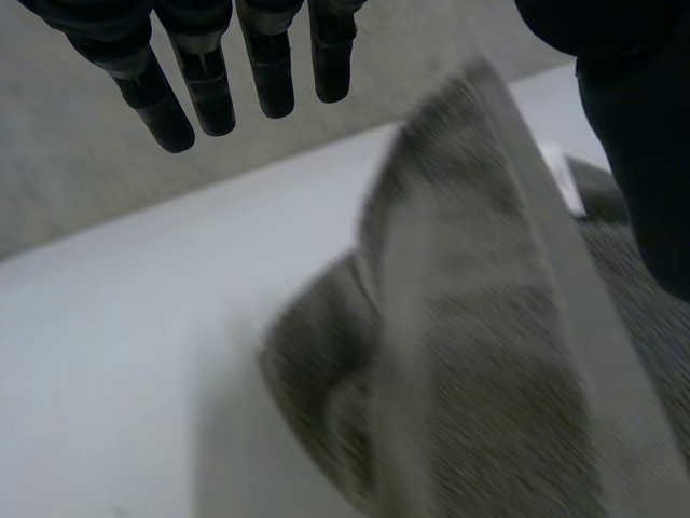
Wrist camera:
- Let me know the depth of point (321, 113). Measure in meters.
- 0.702m.
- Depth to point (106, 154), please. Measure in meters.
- 0.612m.
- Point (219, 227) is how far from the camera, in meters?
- 0.587m.
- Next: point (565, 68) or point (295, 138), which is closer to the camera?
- Point (295, 138).
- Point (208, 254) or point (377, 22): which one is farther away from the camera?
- Point (377, 22).
